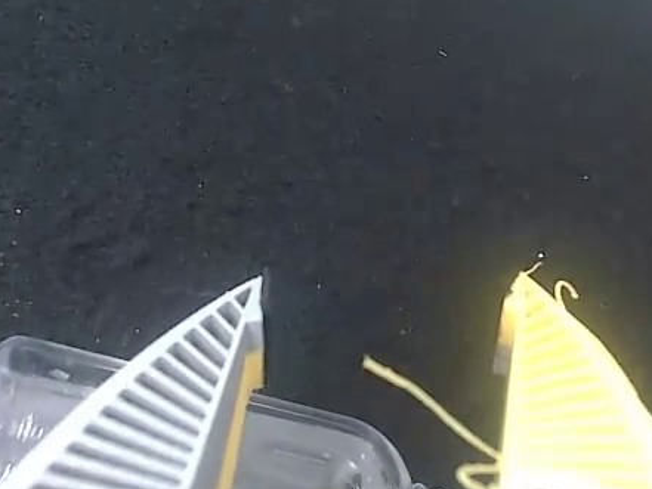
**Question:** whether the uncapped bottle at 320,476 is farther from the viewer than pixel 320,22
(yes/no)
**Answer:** no

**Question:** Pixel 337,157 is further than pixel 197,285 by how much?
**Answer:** 35 mm

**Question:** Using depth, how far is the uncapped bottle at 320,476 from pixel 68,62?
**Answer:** 157 mm

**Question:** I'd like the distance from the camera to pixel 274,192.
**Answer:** 220 mm

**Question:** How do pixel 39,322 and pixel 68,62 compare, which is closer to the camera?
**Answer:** pixel 39,322

